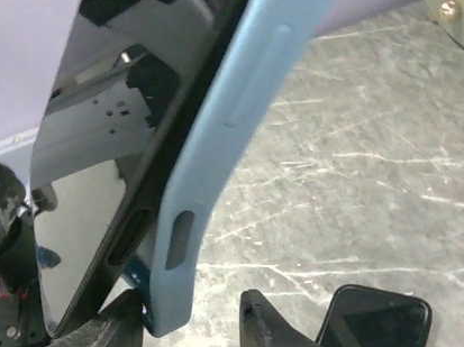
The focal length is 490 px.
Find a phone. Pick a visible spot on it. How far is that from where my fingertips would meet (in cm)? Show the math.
Where the fingertips would meet: at (193, 299), depth ≈ 14.9 cm
Phone: at (376, 323), depth ≈ 36.8 cm
Forward = object depth - fingertip depth = 36.8 - 14.9 = 21.9 cm
Right of the fingertips ≈ 13.0 cm
Down from the fingertips ≈ 4.6 cm
Distance = sqrt(forward^2 + right^2 + down^2) = sqrt(21.9^2 + 13.0^2 + 4.6^2) = 25.9 cm
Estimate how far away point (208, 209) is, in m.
0.096
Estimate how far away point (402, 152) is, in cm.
47.6
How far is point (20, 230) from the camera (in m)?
0.499
